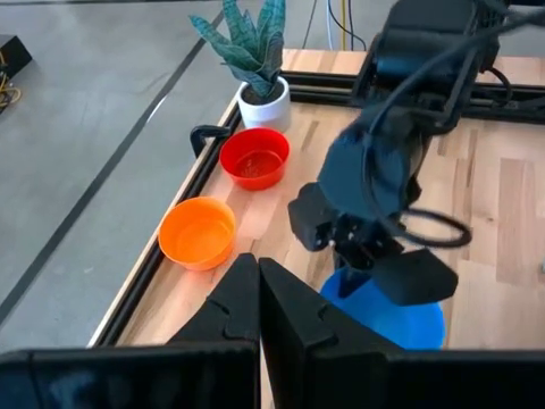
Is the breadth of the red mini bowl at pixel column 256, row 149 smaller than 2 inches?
Nope

